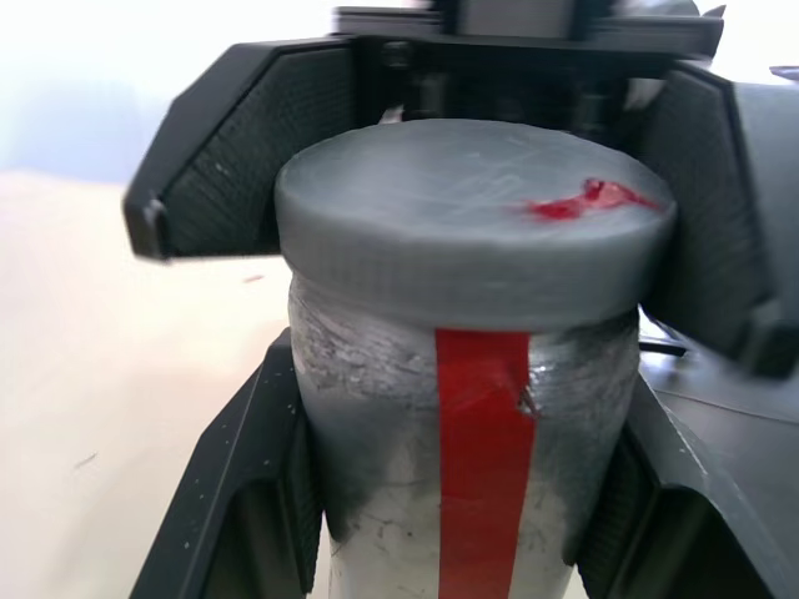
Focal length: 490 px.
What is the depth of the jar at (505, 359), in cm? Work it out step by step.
True size ≈ 4.3 cm
Opposite edges: (295, 359), (637, 359)
Apparent size = 637 - 295 = 342 px
Depth = focal length × true size / apparent size = 490 × 4.3 / 342 = 6.2 cm
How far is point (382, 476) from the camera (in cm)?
6.1
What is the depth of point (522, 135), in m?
0.07
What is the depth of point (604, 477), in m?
0.07
